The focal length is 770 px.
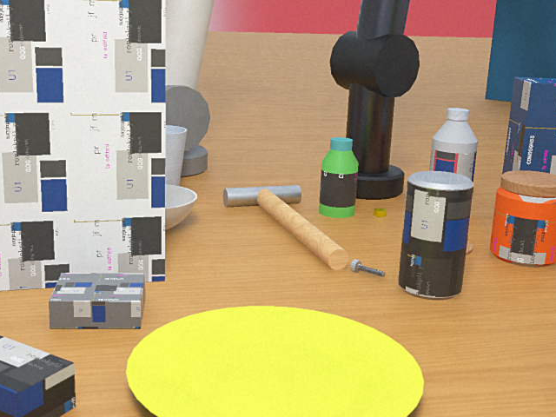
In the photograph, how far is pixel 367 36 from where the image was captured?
1.124m

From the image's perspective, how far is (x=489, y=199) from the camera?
119.3 centimetres

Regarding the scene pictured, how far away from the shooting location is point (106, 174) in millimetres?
758

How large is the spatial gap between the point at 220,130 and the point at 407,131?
0.425 meters

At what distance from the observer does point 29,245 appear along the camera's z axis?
75.6cm

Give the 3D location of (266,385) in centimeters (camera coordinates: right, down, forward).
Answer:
(-0.9, 13.8, 59.8)

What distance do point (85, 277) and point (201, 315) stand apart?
128 millimetres

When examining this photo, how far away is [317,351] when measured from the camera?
659mm

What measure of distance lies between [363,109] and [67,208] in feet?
1.757

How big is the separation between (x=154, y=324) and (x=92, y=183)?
158 millimetres

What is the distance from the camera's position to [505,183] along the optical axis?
35.48 inches

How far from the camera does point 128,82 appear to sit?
2.425 feet

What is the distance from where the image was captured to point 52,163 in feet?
2.429

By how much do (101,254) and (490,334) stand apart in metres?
0.388

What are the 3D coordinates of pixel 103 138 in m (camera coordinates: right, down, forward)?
(-0.170, -0.068, 0.747)

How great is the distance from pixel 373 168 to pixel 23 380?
29.35 inches

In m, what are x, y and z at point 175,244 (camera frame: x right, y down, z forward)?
(-0.124, 0.043, 0.923)

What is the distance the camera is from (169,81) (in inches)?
48.14
